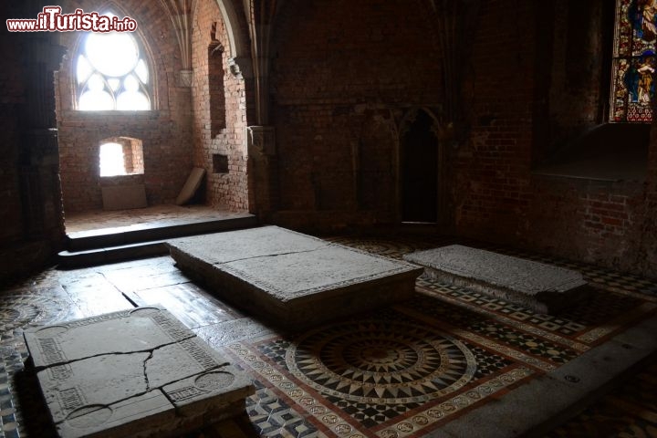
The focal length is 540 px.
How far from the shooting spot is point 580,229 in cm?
766

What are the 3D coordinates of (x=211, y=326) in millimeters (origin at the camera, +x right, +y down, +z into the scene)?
(-1196, 1093, 5477)

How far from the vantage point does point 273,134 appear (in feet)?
32.1

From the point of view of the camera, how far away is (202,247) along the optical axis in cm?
720

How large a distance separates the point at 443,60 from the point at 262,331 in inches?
236

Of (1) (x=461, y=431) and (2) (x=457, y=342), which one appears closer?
(1) (x=461, y=431)

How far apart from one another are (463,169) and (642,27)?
11.0 ft

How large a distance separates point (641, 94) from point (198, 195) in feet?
27.8

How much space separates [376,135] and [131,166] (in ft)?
18.5

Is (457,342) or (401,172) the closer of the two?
(457,342)

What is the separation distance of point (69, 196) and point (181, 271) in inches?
184

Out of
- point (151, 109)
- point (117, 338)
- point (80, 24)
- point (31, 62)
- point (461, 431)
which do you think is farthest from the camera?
point (151, 109)

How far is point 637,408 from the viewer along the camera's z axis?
152 inches

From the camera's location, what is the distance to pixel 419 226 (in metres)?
9.73

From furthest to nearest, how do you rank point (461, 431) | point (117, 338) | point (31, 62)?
point (31, 62) > point (117, 338) > point (461, 431)

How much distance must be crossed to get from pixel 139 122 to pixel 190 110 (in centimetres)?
113

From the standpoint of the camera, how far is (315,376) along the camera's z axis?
4.36m

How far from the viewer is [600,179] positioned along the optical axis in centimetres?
733

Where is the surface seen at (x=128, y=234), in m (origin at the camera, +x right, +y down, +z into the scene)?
(-3.23, 0.24, 8.66)

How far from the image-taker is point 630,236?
7.05 metres

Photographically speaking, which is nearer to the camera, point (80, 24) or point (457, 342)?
point (457, 342)

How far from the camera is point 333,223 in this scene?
1002 cm

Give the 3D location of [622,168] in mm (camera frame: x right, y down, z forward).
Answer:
(4043, -696, 7379)
